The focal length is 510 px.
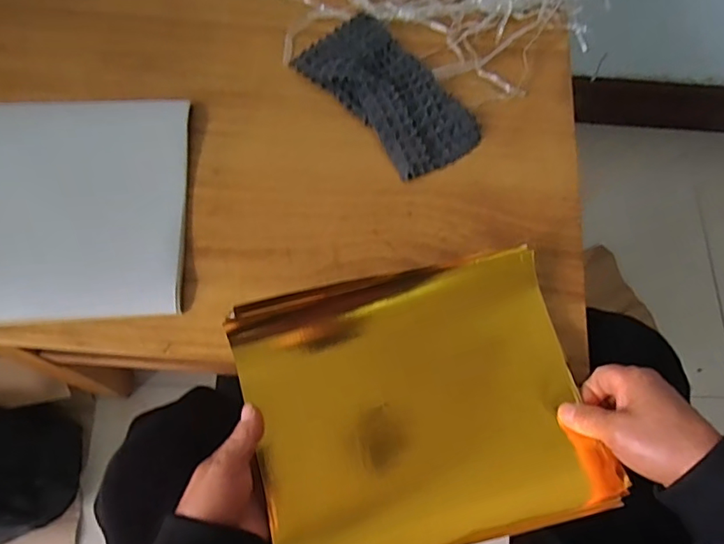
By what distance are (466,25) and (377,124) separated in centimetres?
16.0

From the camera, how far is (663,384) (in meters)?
0.337

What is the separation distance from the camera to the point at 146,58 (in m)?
0.545

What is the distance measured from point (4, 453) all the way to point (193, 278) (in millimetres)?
501

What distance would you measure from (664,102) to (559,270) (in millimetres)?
814

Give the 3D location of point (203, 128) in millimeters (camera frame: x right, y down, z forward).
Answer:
(-148, -132, 506)

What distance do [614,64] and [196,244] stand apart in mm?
1145

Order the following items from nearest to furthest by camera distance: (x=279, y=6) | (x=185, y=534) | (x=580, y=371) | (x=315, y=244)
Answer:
(x=185, y=534), (x=580, y=371), (x=315, y=244), (x=279, y=6)

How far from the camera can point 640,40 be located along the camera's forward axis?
1147 millimetres

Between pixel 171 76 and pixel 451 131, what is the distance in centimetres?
27.8

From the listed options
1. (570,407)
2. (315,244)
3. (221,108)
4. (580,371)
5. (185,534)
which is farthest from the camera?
(221,108)

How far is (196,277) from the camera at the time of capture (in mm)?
443

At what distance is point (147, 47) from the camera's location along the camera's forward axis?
1.808ft

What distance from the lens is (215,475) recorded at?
0.333 m

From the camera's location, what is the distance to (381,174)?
0.486m

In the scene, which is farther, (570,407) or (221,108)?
(221,108)

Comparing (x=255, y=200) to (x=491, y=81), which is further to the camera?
(x=491, y=81)

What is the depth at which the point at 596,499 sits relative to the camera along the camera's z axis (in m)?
0.365

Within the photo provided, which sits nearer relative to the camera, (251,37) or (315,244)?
(315,244)

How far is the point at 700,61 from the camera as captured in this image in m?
1.063

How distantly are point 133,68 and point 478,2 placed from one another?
35.0 cm

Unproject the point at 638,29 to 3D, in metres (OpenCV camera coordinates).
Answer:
(0.597, -0.513, 1.140)

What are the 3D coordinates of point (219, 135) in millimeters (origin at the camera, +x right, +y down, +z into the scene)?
(-132, -124, 501)
